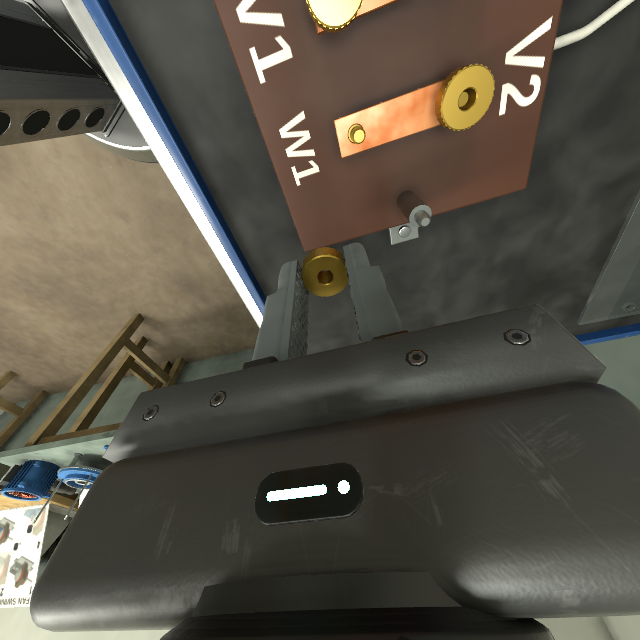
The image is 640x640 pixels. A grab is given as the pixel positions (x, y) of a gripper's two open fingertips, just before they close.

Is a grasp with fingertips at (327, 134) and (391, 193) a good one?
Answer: No

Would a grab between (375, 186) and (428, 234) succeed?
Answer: Yes

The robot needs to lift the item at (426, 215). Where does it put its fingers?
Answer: [[384, 185], [434, 222]]

